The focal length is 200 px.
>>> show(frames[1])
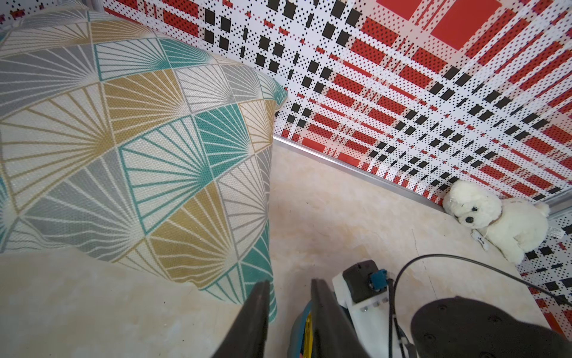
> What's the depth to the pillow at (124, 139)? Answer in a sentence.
The depth is 174 mm.
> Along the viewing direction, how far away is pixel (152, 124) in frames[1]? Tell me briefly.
Maybe 190 mm.
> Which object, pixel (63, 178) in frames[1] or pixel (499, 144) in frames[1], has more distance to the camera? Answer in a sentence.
Pixel (499, 144) in frames[1] is deeper.
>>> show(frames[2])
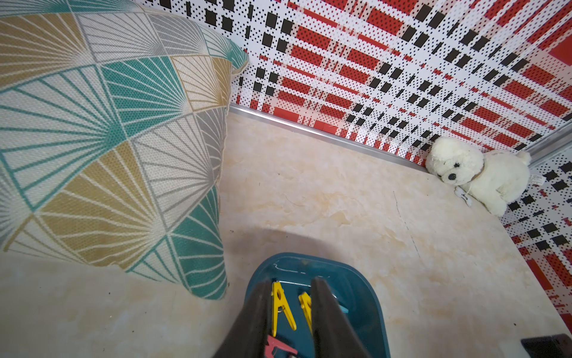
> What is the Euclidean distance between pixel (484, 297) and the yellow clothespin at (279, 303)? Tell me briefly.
Roughly 432 mm.
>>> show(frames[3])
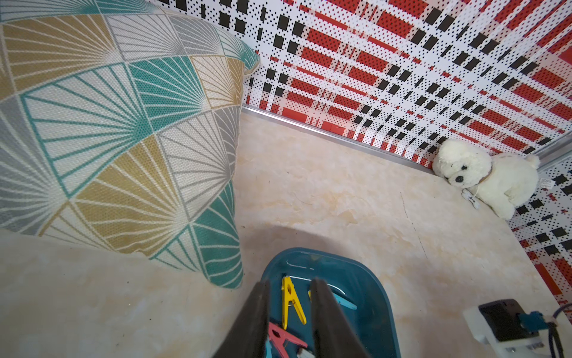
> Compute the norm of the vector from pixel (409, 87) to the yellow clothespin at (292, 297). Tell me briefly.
Approximately 497 mm.
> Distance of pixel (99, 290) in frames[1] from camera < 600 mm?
yes
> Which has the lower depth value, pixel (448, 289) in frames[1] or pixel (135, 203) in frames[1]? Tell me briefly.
Pixel (135, 203) in frames[1].
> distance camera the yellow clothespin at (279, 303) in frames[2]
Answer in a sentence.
It's roughly 261 mm from the lens.
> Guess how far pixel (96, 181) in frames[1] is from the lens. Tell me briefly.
159 mm, roughly.
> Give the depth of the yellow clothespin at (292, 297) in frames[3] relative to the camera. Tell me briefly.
Approximately 270 mm.
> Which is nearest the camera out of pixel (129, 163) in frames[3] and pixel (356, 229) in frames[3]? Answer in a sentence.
I'd say pixel (129, 163) in frames[3].
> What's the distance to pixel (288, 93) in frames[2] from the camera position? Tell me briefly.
Depth: 502 mm.
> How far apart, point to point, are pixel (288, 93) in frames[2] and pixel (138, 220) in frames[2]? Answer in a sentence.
It comes to 430 mm.
